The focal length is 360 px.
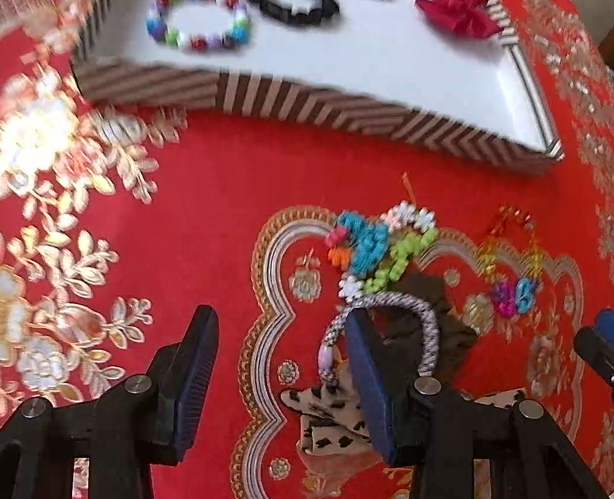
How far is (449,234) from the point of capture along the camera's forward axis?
21.1 cm

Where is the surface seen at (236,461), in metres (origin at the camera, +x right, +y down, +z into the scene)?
(-0.031, 0.100, 0.147)

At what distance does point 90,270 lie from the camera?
0.486ft

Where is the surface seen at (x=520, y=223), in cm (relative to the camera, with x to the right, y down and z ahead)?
(16.0, -1.7, 23.6)

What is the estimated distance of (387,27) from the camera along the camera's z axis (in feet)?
0.799

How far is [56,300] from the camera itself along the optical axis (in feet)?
0.458

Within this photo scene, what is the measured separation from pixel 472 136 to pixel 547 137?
0.323 feet

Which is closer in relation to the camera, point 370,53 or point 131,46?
point 131,46

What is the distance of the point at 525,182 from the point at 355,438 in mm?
230

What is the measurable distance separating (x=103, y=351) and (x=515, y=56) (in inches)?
14.78

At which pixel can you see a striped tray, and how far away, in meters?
(314, 101), 0.172 meters

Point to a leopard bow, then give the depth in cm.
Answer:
(332, 421), 13.7 cm

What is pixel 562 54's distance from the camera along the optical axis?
36.0 cm

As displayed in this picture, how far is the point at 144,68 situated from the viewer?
140mm

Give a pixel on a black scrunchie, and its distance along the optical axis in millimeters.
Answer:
(294,2), 222 millimeters

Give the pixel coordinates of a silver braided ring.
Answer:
(426, 318)

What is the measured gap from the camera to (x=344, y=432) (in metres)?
0.139

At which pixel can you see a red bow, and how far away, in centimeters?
[458, 10], 24.9 centimeters

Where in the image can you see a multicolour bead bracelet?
(200,19)

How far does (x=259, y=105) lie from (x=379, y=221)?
3.47 inches

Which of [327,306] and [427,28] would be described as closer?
[327,306]

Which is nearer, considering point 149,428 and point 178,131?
point 149,428

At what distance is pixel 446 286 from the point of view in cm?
20.2
